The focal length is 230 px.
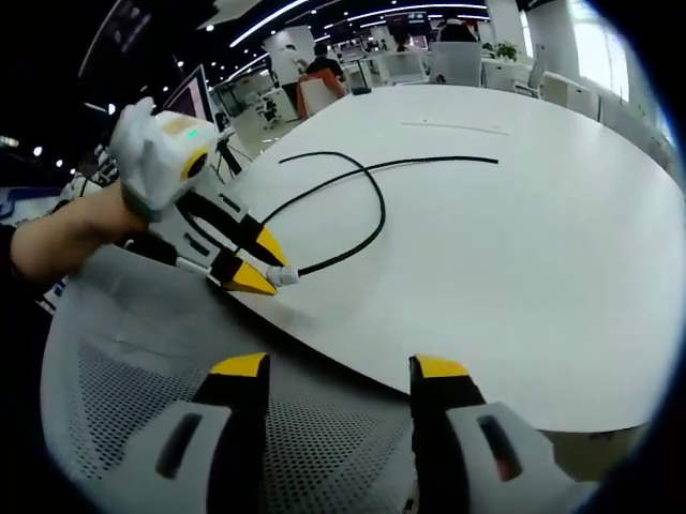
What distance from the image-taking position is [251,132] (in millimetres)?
4104

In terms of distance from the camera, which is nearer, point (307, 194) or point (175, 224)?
point (175, 224)

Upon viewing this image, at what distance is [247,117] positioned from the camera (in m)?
4.146

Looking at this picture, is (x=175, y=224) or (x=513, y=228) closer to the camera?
(x=175, y=224)

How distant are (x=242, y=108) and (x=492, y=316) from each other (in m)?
6.000

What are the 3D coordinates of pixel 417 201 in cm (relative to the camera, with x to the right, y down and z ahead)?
(10.9, -8.7, 31.6)

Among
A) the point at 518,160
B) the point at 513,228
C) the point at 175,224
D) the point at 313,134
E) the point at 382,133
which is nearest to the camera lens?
the point at 175,224

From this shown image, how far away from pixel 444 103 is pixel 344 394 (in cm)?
83.2

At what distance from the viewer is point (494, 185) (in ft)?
0.955

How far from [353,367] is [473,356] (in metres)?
0.117

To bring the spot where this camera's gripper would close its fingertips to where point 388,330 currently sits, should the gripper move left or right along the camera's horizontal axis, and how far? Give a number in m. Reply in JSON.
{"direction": "right", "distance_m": 0.041}

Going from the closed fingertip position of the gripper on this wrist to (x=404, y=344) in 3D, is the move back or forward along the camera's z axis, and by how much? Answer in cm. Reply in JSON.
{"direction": "forward", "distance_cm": 7.8}

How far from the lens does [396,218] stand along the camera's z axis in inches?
12.07

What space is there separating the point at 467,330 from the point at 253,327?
0.257 m

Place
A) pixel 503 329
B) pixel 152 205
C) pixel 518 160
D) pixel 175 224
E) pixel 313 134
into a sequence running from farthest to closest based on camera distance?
pixel 313 134 > pixel 518 160 > pixel 503 329 > pixel 175 224 > pixel 152 205

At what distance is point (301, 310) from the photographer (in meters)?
0.262

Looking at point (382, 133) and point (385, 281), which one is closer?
point (385, 281)

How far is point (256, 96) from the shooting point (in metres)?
3.998

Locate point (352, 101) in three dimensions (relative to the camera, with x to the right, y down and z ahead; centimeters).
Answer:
(3.6, -70.4, 82.4)

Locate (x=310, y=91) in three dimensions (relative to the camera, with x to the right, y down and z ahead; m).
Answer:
(-0.442, -2.219, 2.353)

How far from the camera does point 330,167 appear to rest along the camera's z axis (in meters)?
0.455

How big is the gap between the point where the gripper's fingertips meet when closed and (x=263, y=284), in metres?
0.108

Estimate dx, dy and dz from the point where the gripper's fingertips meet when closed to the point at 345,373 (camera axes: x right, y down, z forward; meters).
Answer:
(-0.002, 0.052, 0.082)

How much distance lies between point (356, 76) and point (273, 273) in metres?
4.135

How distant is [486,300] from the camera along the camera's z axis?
0.200m

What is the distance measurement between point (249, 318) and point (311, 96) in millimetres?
3100

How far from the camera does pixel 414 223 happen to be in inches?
11.50
